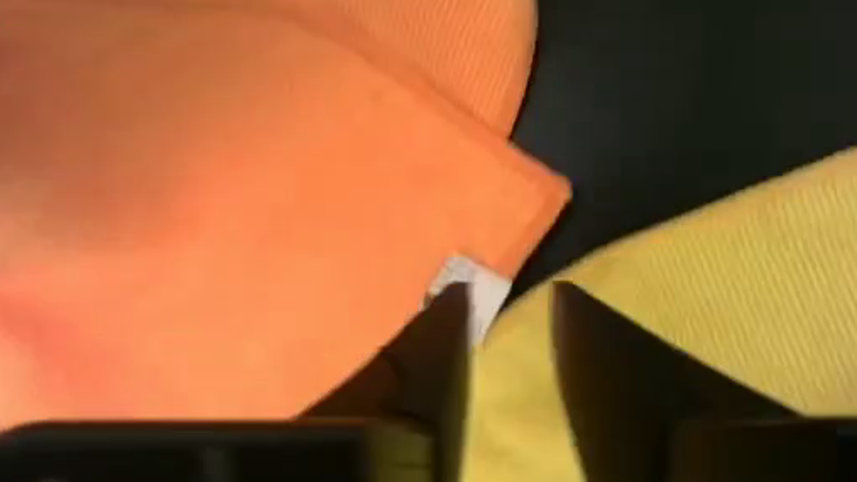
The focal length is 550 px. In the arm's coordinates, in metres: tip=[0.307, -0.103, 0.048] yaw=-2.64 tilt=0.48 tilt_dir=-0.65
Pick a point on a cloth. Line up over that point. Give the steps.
Cloth: at (817, 284)
Spot straight below the gripper: (536, 294)
Error right in the image ≈ 0.077 m
Error up in the image ≈ 0.002 m
Image right, in the arm's axes = (cos(yaw), sin(yaw)) = (cos(-2.64), sin(-2.64)) = (-0.877, -0.481)
Image up, in the arm's axes = (-sin(yaw), cos(yaw)) = (0.481, -0.877)
Move = error right · image right + error up · image up = 0.077 · (-0.877, -0.481) + 0.002 · (0.481, -0.877) = (-0.067, -0.039) m
Target = tip + move = (0.307, -0.103) + (-0.067, -0.039) = (0.240, -0.142) m
Distance to move = √((-0.067)² + (-0.039)²) = 0.078 m
Lined up already (within 0.02 m)? 0.078 ≥ 0.02, so no
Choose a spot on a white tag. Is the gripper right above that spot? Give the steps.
White tag: at (489, 286)
Spot straight below the gripper: (536, 294)
Error right in the image ≈ -0.014 m
Error up in the image ≈ 0.002 m
Image right, in the arm's axes = (cos(yaw), sin(yaw)) = (cos(-2.64), sin(-2.64)) = (-0.877, -0.481)
Image up, in the arm's axes = (-sin(yaw), cos(yaw)) = (0.481, -0.877)
Move = error right · image right + error up · image up = -0.014 · (-0.877, -0.481) + 0.002 · (0.481, -0.877) = (0.013, 0.005) m
Target = tip + move = (0.307, -0.103) + (0.013, 0.005) = (0.320, -0.098) m
Distance to move = √(0.013² + 0.005²) = 0.014 m
Lined up (within 0.02 m)? 0.014 < 0.02, so yes
